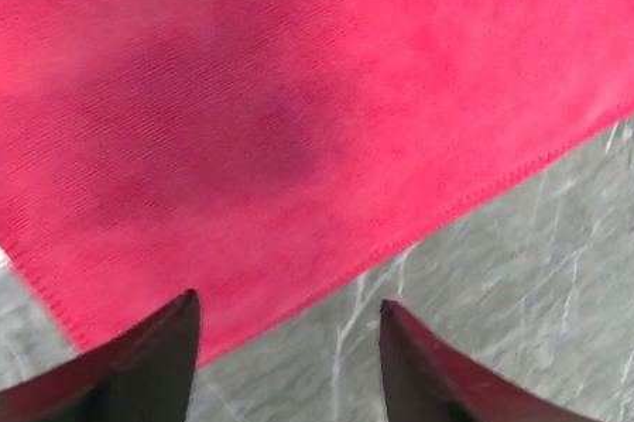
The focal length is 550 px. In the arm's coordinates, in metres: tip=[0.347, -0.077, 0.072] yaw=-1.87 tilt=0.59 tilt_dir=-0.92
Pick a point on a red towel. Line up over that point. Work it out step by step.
Red towel: at (237, 102)
Going straight down, the gripper lands at: (237, 231)
Offset right in the image ~ 0.003 m
Offset up in the image ~ 0.046 m
Image right, in the arm's axes = (cos(yaw), sin(yaw)) = (cos(-1.87), sin(-1.87)) = (-0.295, -0.956)
Image up, in the arm's axes = (-sin(yaw), cos(yaw)) = (0.956, -0.295)
Move = offset right * image right + offset up * image up = 0.003 * (-0.295, -0.956) + 0.046 * (0.956, -0.295) = (0.043, -0.016) m
New position = tip + move = (0.347, -0.077) + (0.043, -0.016) = (0.390, -0.093) m
Distance to move = sqrt(0.043**2 + (-0.016)**2) = 0.046 m
Lined up to begin with (within 0.02 m)? 0.046 >= 0.02, so no
